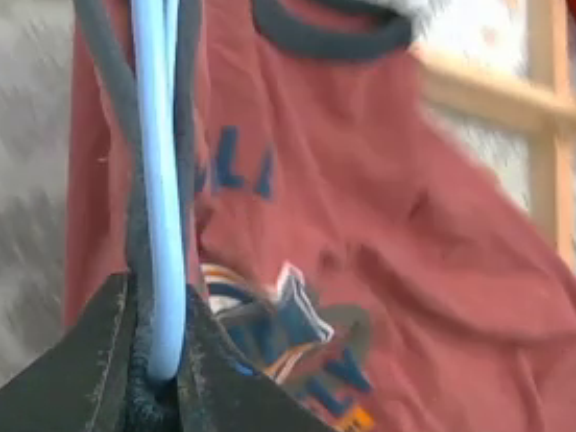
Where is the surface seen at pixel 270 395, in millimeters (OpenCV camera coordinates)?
(-2, 20, 92)

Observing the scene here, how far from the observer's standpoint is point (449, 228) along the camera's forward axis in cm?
48.3

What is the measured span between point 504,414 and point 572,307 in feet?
0.255

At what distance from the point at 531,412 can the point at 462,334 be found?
6.1 centimetres

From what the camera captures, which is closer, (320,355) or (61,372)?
(61,372)

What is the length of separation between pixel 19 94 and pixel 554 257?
327mm

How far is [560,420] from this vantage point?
502 millimetres

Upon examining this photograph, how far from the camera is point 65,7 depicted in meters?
0.459

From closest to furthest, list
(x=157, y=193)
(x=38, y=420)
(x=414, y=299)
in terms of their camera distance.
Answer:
(x=38, y=420)
(x=157, y=193)
(x=414, y=299)

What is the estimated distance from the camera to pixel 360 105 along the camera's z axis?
1.540 ft

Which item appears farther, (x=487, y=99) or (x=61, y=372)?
(x=487, y=99)

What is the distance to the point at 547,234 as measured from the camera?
0.551 metres

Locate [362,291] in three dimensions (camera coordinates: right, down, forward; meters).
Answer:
(0.039, 0.041, 0.462)

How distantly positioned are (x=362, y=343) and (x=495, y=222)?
0.368 ft

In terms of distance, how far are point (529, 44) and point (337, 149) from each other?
21.8 centimetres

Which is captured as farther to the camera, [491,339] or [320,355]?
[491,339]

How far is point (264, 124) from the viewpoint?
1.401 feet

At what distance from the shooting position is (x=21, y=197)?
422 mm

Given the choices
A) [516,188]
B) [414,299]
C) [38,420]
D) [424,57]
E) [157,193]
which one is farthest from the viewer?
[516,188]

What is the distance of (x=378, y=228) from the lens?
18.59 inches

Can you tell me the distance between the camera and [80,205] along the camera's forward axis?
243 mm

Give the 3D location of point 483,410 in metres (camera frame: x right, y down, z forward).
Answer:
(0.106, 0.107, 0.475)

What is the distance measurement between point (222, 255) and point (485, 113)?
0.237m
